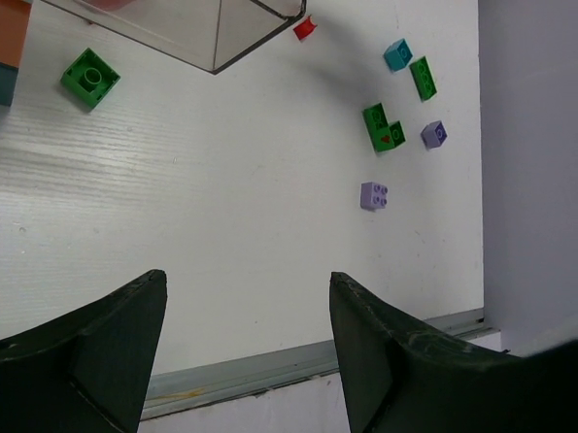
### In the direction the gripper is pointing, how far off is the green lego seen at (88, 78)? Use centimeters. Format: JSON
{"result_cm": 22}

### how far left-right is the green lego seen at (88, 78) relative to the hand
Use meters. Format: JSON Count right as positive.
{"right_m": -0.14}

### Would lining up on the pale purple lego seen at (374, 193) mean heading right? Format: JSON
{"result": true}

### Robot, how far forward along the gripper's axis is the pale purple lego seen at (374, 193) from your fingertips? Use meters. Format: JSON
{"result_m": 0.29}

